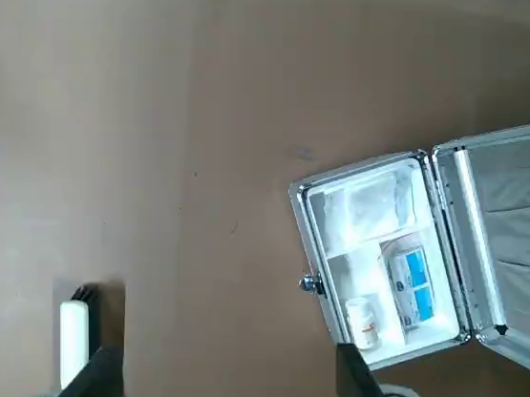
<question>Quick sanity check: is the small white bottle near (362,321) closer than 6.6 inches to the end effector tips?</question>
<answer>No</answer>
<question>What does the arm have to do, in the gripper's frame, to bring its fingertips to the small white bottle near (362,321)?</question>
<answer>Right 5.7 inches, then down 4.3 inches, then forward 11.8 inches</answer>
